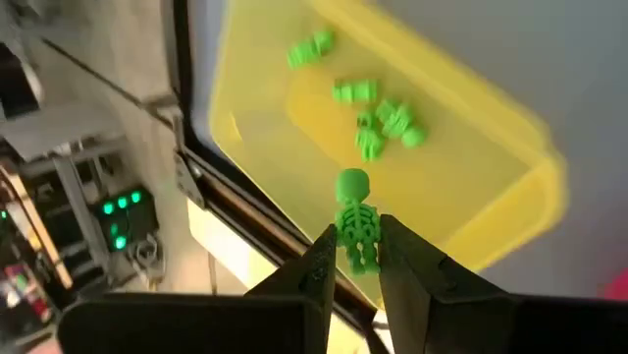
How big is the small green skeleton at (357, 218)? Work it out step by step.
Actual span ≈ 3.3 cm
Edges: (353, 168), (362, 274)
Span in the image = √((362 - 353)² + (274 - 168)²) = 106 px
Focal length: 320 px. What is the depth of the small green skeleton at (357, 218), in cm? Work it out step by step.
Depth = focal length × actual span / span in the image = 320 × 3.3 / 106 = 10.0 cm
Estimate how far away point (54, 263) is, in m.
2.886
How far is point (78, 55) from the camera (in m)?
2.728
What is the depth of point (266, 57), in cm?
21.9
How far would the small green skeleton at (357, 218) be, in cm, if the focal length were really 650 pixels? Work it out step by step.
Depth = focal length × actual span / span in the image = 650 × 3.3 / 106 = 20.2 cm
